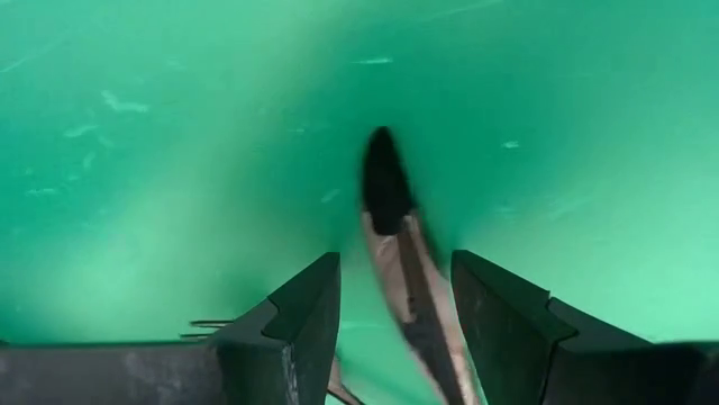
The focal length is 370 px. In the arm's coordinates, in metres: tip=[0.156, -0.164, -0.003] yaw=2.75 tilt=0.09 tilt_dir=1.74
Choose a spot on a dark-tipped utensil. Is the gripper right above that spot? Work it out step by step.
Dark-tipped utensil: at (385, 185)
Where the gripper would land: (394, 263)
Gap right in the image ~ -0.003 m
Gap up in the image ~ 0.025 m
Image right, in the arm's axes = (cos(yaw), sin(yaw)) = (cos(2.75), sin(2.75)) = (-0.924, 0.382)
Image up, in the arm's axes = (-sin(yaw), cos(yaw)) = (-0.382, -0.924)
Move = gap right * image right + gap up * image up = -0.003 * (-0.924, 0.382) + 0.025 * (-0.382, -0.924) = (-0.007, -0.024) m
Goal = tip + move = (0.156, -0.164) + (-0.007, -0.024) = (0.149, -0.188) m
Distance to move = sqrt((-0.007)**2 + (-0.024)**2) = 0.025 m
Lined up (within 0.02 m)? 0.025 >= 0.02, so no
